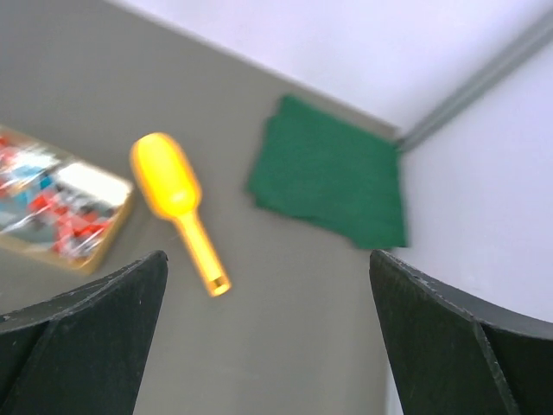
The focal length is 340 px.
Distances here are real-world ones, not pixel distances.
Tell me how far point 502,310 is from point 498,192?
17.16 inches

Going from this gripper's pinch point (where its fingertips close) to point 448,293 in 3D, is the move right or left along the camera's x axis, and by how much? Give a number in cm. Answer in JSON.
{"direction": "right", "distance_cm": 5.3}

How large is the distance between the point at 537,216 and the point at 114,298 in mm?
454

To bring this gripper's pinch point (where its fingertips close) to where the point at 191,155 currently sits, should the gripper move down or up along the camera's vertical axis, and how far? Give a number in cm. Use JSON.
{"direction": "up", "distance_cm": 10.5}

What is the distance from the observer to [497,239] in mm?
427

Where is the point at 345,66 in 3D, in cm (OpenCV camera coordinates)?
(12.4, -26.1, 61.0)

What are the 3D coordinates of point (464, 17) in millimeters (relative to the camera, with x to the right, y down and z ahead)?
(278, -285, 495)

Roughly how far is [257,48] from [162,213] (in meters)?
0.360

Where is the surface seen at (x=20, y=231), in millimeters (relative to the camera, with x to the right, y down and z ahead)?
(-308, 25, 402)

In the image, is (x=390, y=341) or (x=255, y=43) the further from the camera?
(x=255, y=43)

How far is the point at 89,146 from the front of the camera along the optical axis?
1.547ft

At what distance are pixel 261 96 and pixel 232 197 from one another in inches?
8.56

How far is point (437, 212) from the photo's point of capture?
1.782 ft

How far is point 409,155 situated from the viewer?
672 mm

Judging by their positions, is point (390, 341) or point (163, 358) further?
point (163, 358)

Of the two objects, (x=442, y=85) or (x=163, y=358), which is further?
(x=442, y=85)

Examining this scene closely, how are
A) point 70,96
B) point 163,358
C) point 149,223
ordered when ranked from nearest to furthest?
point 163,358 → point 149,223 → point 70,96

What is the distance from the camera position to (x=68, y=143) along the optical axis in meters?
0.463

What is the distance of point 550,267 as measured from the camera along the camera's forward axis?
0.357m

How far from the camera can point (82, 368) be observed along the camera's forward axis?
8.2 centimetres

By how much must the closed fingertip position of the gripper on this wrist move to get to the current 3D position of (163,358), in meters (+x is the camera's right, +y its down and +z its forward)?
(-0.132, 0.157, 0.254)

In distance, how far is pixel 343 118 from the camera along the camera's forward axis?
26.34 inches

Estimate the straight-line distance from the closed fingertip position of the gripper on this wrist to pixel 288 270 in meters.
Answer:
0.363

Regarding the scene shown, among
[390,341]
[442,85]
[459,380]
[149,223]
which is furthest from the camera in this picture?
[442,85]

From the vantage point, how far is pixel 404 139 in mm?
696

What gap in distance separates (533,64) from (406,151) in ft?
0.834

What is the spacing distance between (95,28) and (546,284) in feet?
2.369
